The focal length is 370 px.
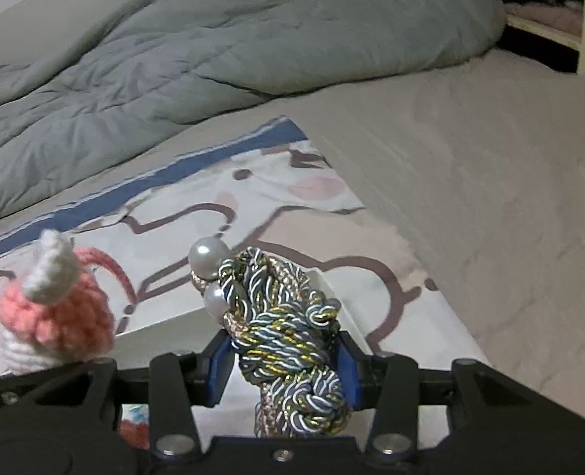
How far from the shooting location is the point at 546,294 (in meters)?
0.291

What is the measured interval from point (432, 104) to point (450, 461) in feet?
2.111

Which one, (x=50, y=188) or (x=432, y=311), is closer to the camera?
(x=432, y=311)

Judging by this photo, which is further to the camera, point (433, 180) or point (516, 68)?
point (516, 68)

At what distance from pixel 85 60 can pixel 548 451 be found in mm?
1014

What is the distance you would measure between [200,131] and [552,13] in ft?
3.002

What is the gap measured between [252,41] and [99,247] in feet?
1.611

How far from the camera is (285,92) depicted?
0.674 metres

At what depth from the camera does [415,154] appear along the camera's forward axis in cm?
48.0

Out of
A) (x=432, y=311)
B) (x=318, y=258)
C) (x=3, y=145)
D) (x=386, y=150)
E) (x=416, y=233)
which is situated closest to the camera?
(x=432, y=311)

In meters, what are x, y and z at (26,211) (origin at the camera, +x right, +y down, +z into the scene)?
(-0.494, -0.051, 0.556)

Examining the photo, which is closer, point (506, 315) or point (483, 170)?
point (506, 315)

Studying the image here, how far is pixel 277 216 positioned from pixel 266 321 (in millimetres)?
267

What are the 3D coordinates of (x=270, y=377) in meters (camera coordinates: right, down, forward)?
(-0.007, 0.046, 0.116)

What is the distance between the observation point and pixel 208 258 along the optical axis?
138 millimetres

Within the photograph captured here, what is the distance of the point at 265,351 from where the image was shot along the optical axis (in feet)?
0.388

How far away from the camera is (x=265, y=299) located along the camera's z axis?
0.426 ft

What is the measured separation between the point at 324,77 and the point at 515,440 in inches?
28.04

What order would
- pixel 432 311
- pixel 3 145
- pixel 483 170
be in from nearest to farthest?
1. pixel 432 311
2. pixel 483 170
3. pixel 3 145

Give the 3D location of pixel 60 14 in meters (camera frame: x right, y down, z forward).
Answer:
(-0.680, -0.666, 0.782)

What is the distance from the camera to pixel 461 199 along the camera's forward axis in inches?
15.87

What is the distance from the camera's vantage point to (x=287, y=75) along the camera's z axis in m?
0.654

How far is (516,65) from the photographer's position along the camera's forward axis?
0.676m
